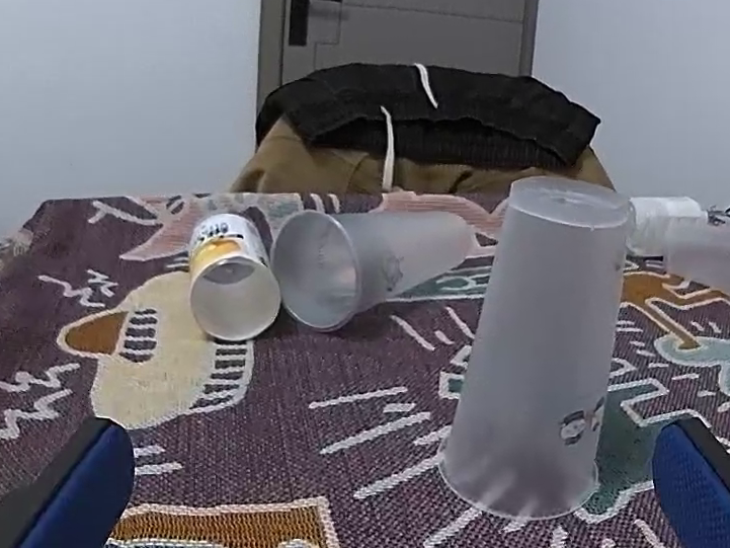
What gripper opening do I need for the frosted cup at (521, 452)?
0.064 metres.
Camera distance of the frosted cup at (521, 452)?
0.271 metres.
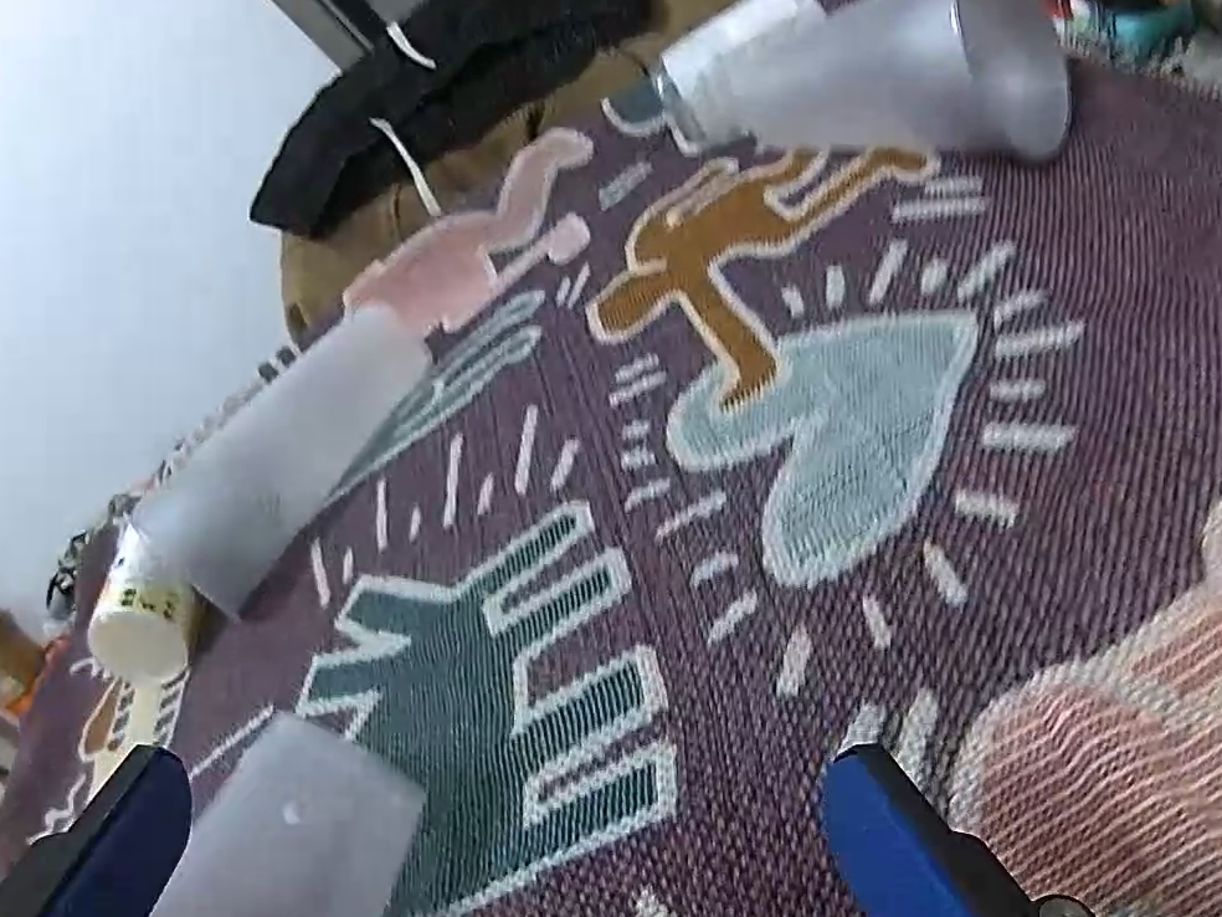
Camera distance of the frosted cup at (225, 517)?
0.371 metres.
